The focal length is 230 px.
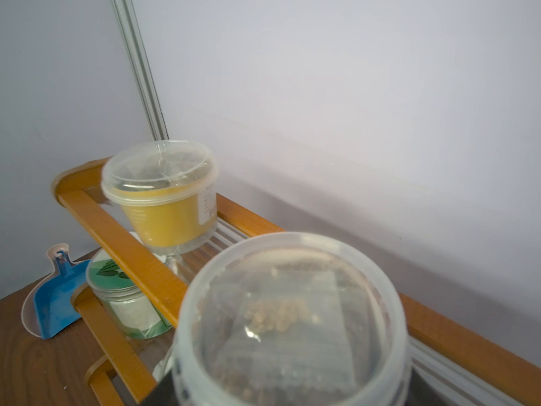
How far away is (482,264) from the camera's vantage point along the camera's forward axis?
0.258 meters

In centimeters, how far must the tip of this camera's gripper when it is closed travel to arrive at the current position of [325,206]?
29.9

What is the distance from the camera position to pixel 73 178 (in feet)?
0.793

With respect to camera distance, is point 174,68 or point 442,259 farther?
point 174,68

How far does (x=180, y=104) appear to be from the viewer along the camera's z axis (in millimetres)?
539

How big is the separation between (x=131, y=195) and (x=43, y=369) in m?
0.451

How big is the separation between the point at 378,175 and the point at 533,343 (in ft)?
0.845

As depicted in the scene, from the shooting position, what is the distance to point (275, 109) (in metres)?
0.365

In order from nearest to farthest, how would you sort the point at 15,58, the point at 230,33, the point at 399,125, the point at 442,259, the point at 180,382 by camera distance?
the point at 180,382 < the point at 399,125 < the point at 442,259 < the point at 230,33 < the point at 15,58

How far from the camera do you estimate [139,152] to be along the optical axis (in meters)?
0.197

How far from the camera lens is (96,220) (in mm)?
206

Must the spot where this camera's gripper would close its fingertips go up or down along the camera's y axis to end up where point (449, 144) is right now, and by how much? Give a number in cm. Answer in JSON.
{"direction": "up", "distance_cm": 10.9}

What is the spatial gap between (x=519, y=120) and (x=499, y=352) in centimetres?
19.1

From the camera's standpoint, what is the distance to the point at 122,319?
0.786 ft

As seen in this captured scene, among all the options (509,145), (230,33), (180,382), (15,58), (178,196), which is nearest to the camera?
(180,382)

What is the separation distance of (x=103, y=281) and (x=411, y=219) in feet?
1.159

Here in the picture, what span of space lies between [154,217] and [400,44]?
0.906 feet

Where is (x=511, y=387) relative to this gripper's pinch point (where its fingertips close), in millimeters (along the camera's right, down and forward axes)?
(114, 34, 11)

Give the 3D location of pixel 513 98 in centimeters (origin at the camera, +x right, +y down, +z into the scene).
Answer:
(21.3, -8.6, 19.0)

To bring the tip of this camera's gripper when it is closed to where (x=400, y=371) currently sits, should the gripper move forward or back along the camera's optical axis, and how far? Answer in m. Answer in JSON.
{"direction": "back", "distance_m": 0.034}

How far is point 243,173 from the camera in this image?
1.592 ft

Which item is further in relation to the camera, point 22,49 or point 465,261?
point 22,49

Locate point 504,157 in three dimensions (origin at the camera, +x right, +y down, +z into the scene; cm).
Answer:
(22.6, -4.1, 20.8)

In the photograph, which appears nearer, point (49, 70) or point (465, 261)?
point (465, 261)

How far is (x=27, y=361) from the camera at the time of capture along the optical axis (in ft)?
1.307

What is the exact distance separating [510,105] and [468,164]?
0.189ft

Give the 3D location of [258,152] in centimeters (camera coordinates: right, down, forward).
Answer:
(-2.0, -8.8, 42.9)
